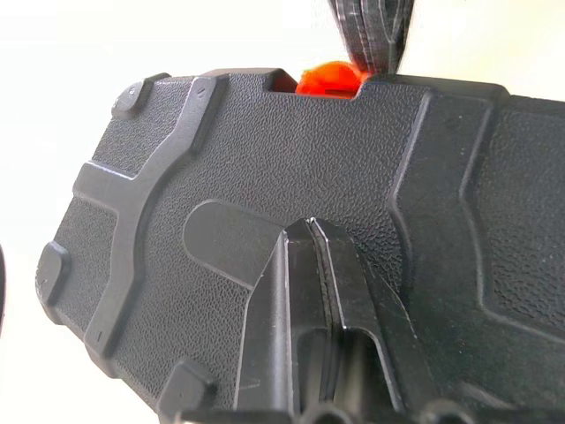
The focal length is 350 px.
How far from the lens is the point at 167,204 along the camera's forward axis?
13.7 cm

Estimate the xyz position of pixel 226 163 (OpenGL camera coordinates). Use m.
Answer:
(-0.020, 0.018, -0.128)

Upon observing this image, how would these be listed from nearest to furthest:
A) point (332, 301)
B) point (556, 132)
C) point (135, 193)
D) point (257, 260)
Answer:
point (332, 301) → point (556, 132) → point (257, 260) → point (135, 193)

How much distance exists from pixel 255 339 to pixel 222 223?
64 mm

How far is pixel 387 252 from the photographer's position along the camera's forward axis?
0.091 m

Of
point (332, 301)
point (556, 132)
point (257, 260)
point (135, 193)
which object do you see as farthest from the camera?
point (135, 193)

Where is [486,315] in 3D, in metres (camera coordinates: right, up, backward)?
(0.047, -0.024, -0.079)

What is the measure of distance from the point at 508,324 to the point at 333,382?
0.045 metres

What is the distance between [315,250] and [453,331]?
0.038m

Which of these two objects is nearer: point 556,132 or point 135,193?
point 556,132

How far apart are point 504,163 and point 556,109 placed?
0.019 m

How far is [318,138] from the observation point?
0.362 feet

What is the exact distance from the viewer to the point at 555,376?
0.237ft

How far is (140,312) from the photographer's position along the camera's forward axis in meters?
0.131

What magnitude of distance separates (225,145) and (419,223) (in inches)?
2.95

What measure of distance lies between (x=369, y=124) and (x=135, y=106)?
12.0 centimetres

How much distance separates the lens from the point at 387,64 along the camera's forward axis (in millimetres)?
120

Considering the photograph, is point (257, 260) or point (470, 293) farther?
point (257, 260)

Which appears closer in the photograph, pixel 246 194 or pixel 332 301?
pixel 332 301

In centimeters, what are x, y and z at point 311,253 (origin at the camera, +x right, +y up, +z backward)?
(0.7, -0.9, -7.8)

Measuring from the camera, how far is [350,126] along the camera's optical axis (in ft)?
0.346

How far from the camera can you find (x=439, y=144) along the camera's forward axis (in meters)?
0.092

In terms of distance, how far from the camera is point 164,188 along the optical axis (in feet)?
0.463
